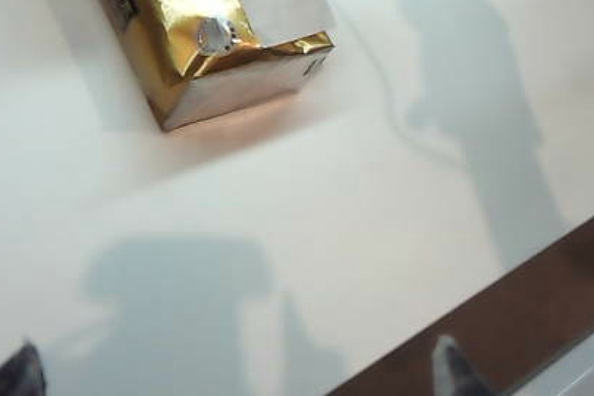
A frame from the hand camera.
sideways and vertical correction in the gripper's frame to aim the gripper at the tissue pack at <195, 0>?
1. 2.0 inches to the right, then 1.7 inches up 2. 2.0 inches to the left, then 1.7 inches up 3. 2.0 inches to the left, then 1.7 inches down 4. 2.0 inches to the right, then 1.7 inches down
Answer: 3
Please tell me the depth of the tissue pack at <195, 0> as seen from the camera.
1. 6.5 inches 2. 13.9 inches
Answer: 2
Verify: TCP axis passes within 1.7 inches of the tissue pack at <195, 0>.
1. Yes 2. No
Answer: 2
